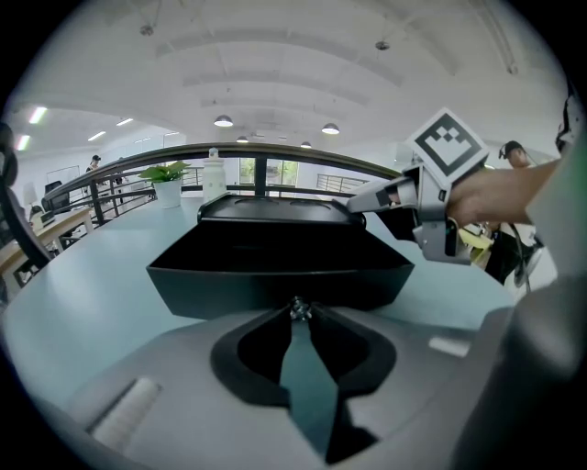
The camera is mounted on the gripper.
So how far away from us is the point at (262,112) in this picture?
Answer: around 440.1 centimeters
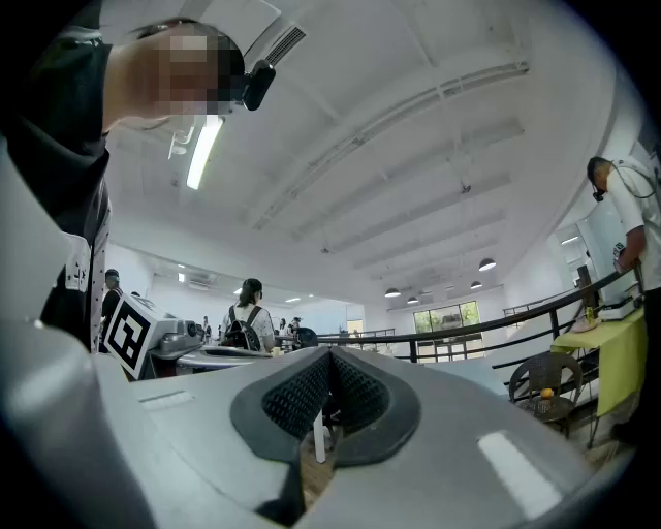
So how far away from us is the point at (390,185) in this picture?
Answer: around 277.7 centimeters
